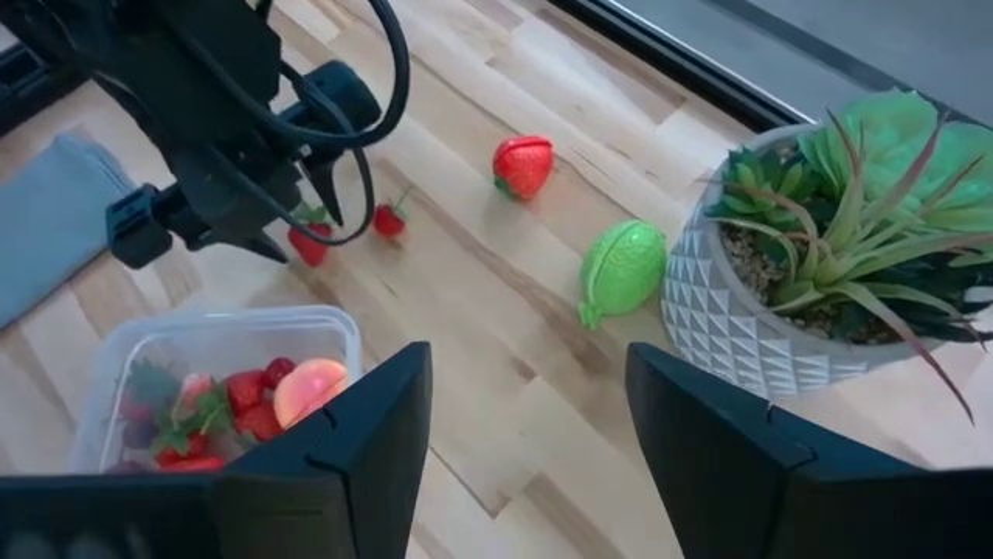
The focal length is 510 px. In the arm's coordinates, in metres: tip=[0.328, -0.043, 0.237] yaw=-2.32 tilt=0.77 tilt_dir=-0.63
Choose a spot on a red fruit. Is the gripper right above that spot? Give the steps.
Red fruit: at (525, 165)
Spot straight below the gripper: (553, 452)
Gap right in the image ~ -0.012 m
Gap up in the image ~ 0.205 m
Image right, in the arm's axes = (cos(yaw), sin(yaw)) = (cos(-2.32), sin(-2.32)) = (-0.681, -0.732)
Image up, in the arm's axes = (-sin(yaw), cos(yaw)) = (0.732, -0.681)
Move = gap right * image right + gap up * image up = -0.012 * (-0.681, -0.732) + 0.205 * (0.732, -0.681) = (0.158, -0.131) m
New position = tip + move = (0.328, -0.043) + (0.158, -0.131) = (0.486, -0.174) m
Length of the move = sqrt(0.158**2 + (-0.131)**2) = 0.205 m
Lined up (within 0.02 m)? 0.205 >= 0.02, so no
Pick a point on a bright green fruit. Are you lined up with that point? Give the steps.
Bright green fruit: at (619, 267)
Spot straight below the gripper: (553, 452)
Gap right in the image ~ 0.050 m
Gap up in the image ~ 0.116 m
Image right, in the arm's axes = (cos(yaw), sin(yaw)) = (cos(-2.32), sin(-2.32)) = (-0.681, -0.732)
Image up, in the arm's axes = (-sin(yaw), cos(yaw)) = (0.732, -0.681)
Move = gap right * image right + gap up * image up = 0.050 * (-0.681, -0.732) + 0.116 * (0.732, -0.681) = (0.051, -0.116) m
New position = tip + move = (0.328, -0.043) + (0.051, -0.116) = (0.379, -0.159) m
Length of the move = sqrt(0.051**2 + (-0.116)**2) = 0.127 m
Lined up (within 0.02 m)? 0.127 >= 0.02, so no
